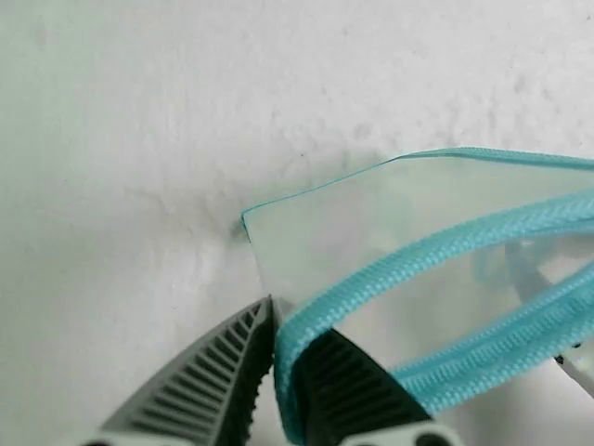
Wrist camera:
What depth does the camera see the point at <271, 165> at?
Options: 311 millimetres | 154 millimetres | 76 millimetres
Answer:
311 millimetres
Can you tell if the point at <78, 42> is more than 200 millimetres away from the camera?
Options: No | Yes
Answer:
Yes
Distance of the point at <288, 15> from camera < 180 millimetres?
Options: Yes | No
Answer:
No
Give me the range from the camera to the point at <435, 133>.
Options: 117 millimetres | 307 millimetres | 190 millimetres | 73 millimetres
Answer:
307 millimetres
